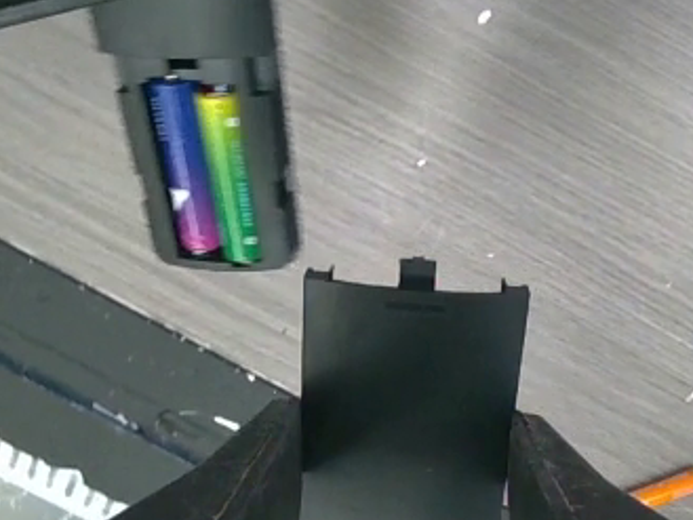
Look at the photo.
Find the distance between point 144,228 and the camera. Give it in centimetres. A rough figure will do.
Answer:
Around 38 cm.
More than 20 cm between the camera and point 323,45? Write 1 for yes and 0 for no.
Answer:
1
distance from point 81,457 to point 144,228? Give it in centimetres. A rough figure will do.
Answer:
Around 13 cm.
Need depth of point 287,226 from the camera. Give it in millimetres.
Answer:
Around 201 mm.
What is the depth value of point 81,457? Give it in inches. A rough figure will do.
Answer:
Around 17 in.
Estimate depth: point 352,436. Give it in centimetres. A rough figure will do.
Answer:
Around 14 cm.
